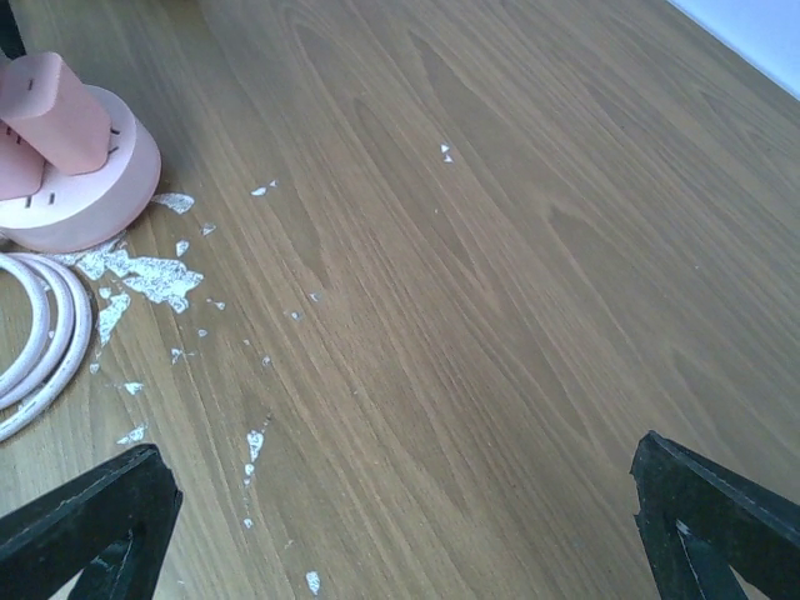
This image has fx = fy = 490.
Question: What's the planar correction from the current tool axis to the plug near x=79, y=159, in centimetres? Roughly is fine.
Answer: 17 centimetres to the left / 3 centimetres up

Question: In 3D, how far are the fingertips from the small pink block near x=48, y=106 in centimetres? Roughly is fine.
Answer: 25 centimetres

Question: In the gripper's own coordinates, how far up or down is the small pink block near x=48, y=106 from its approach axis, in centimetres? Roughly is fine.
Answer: 5 centimetres up

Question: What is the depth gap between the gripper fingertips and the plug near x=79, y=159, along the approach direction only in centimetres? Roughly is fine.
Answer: 19 centimetres

